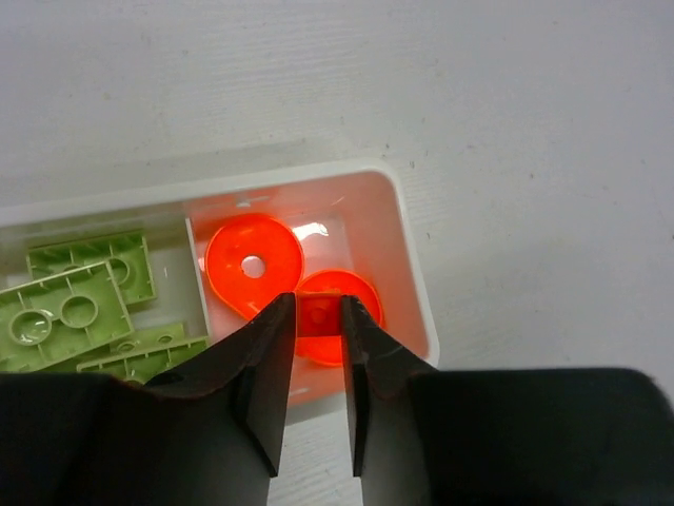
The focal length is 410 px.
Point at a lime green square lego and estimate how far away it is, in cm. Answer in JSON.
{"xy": [59, 316], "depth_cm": 15.3}
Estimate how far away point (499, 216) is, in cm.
26.1
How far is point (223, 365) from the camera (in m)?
0.08
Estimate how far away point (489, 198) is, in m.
0.26
